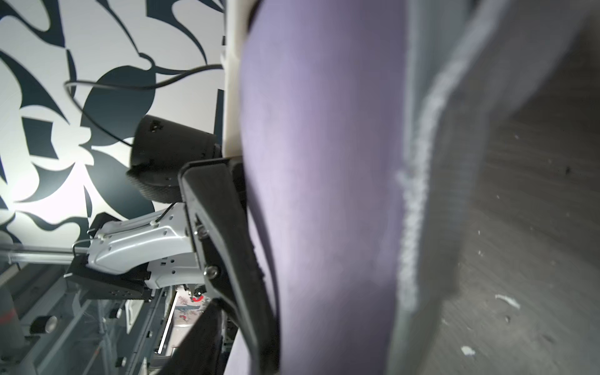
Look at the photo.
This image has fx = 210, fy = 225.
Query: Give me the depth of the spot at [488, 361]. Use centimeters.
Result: 18 centimeters
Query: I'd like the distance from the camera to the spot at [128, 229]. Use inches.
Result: 13 inches
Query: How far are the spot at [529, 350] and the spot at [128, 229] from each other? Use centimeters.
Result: 47 centimeters
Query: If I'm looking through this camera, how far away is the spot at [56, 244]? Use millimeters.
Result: 657 millimeters
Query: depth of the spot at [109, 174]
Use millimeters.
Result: 603 millimeters
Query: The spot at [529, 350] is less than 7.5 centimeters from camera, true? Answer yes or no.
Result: no
